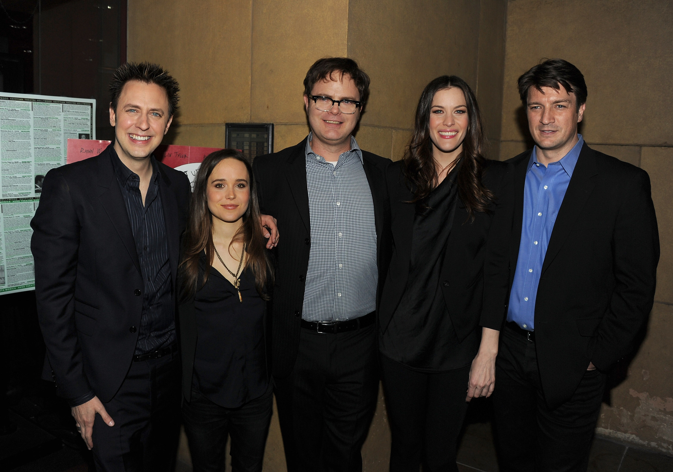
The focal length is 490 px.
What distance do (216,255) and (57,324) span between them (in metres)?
0.74

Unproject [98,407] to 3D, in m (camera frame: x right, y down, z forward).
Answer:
(-1.04, 0.75, 2.12)

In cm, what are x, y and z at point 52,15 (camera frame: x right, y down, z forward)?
(-193, -150, 331)

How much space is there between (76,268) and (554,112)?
229 cm

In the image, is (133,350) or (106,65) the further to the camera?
(106,65)

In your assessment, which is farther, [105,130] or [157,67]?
[105,130]

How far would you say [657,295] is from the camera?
3.93 m

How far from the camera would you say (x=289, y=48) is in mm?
2992

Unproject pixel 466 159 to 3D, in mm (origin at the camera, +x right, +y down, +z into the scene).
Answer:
(650, -381, 2436)

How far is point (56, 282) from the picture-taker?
2020 millimetres

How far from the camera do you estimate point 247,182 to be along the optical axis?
2.50m

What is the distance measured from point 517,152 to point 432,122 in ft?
8.02

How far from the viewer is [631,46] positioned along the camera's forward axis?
3.89 m

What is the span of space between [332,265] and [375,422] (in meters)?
1.33

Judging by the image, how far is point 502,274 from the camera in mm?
2379

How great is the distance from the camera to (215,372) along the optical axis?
91.0 inches

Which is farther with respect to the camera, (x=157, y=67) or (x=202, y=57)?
(x=202, y=57)

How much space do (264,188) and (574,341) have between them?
174 cm

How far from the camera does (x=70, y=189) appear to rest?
207 centimetres

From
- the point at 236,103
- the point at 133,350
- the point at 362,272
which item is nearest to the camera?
the point at 133,350

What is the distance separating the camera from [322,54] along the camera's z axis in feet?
9.39

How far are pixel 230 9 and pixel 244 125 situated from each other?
2.52 feet

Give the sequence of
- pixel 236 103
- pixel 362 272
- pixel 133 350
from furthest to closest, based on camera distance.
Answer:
1. pixel 236 103
2. pixel 362 272
3. pixel 133 350
